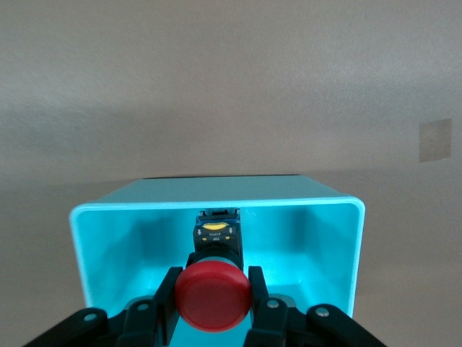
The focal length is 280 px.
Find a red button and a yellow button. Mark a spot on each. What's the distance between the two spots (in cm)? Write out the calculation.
Red button: at (212, 289), depth ≈ 12.9 cm
Yellow button: at (214, 227), depth ≈ 16.2 cm
Offset across the image ≈ 2.3 cm
Depth offset = 16.2 − 12.9 = 3.3 cm
Total distance = √(offset across the image² + depth offset²) = √(2.3² + 3.3²) = 4.0 cm
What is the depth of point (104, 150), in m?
0.195
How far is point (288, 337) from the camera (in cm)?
10.5
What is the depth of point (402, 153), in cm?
20.6
